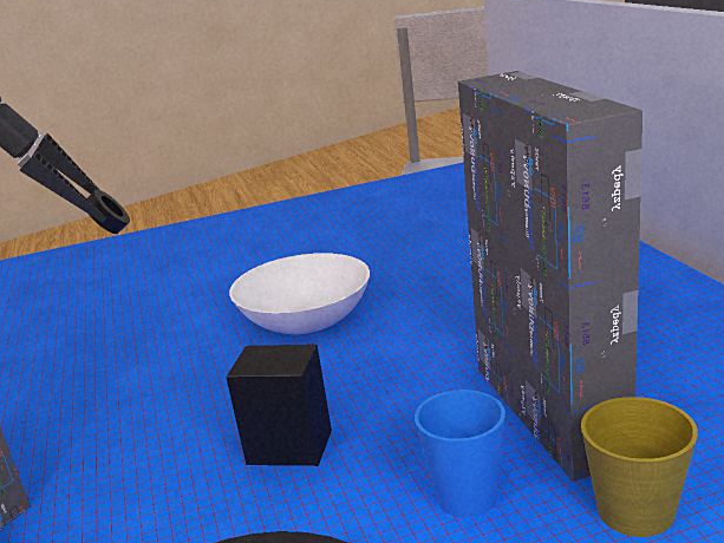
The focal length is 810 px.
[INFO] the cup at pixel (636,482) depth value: 54.1 cm
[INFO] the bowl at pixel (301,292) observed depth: 100.6 cm
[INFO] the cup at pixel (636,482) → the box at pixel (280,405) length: 28.9 cm
